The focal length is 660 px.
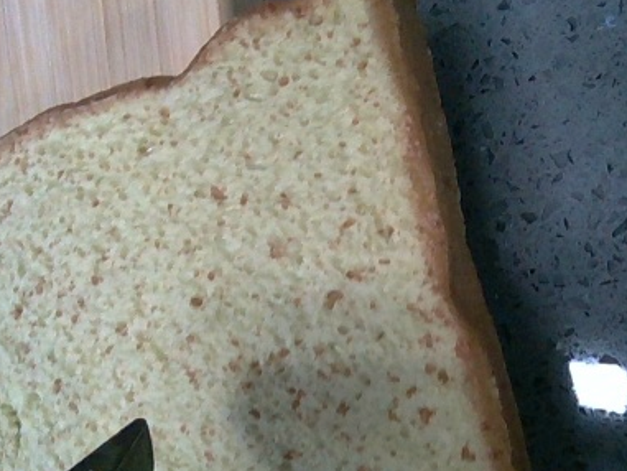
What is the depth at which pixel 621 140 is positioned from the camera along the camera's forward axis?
0.11m

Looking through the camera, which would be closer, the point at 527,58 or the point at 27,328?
the point at 527,58

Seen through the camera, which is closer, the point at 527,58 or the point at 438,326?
the point at 438,326

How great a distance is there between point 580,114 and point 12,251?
0.12 metres

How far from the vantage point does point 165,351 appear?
120 millimetres

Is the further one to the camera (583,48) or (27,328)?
(27,328)

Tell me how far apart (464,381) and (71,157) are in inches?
3.45

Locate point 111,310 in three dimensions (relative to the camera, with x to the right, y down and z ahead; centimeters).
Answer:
(-3.8, 1.4, 12.7)

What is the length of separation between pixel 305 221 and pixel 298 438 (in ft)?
0.12

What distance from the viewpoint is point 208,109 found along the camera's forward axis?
0.12 metres

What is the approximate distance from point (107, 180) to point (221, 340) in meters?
0.04

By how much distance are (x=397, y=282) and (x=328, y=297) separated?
0.01 metres

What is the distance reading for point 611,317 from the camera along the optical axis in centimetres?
11.0

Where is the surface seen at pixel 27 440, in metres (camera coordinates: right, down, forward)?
(-0.061, 0.044, 0.140)

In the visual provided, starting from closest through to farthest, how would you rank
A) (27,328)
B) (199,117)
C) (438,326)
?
(438,326)
(199,117)
(27,328)

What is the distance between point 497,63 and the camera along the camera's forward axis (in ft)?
0.40

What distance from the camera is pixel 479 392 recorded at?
92 mm

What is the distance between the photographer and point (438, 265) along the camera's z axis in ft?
0.31

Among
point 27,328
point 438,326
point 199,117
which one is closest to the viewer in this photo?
point 438,326

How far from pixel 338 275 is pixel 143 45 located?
76 mm

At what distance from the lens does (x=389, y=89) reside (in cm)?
9.9

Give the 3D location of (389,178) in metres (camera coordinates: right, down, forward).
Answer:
(0.011, -0.008, 0.098)

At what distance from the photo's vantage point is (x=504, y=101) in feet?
0.39
